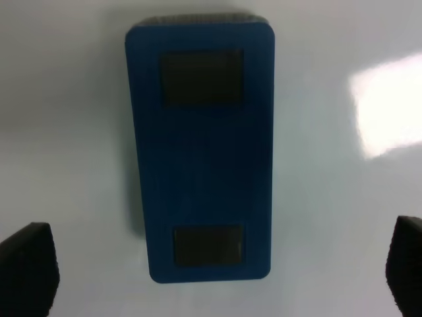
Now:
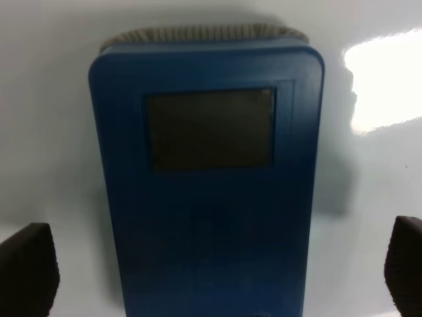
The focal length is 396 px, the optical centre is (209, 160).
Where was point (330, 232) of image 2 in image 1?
[298, 175]
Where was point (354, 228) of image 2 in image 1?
[315, 172]
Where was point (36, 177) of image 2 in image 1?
[82, 128]
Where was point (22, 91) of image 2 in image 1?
[76, 63]
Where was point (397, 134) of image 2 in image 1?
[343, 97]
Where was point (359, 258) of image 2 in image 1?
[320, 197]
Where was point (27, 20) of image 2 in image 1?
[82, 13]
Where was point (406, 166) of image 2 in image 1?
[351, 122]
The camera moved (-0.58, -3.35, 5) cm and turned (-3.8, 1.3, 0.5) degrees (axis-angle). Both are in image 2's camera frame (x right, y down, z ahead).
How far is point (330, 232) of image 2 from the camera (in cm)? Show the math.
Match in image 1: (298, 175)
Lens distortion: small
With the camera's turn undone = (298, 175) rotated by (3.8, -1.3, -0.5) degrees = (289, 148)
Shift in y = 148 - 232 = -84 px
Pixels from centre = 148 - 160 = -12 px
Depth = (focal length * move down - pixels from centre * move ahead) / shift = (396 * (-3.35) - (-12) * 5) / (-84) = (-1326.6 - (-60)) / (-84) = -1266.6 / (-84) = 15.1 cm
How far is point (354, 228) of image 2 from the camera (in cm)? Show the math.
Match in image 1: (315, 172)
Lens distortion: small
With the camera's turn undone = (315, 172) rotated by (3.8, -1.3, -0.5) degrees = (305, 145)
Shift in y = 145 - 228 = -83 px
Pixels from centre = 145 - 160 = -15 px
Depth = (focal length * move down - pixels from centre * move ahead) / shift = (396 * (-3.35) - (-15) * 5) / (-83) = (-1326.6 - (-75)) / (-83) = -1251.6 / (-83) = 15.1 cm
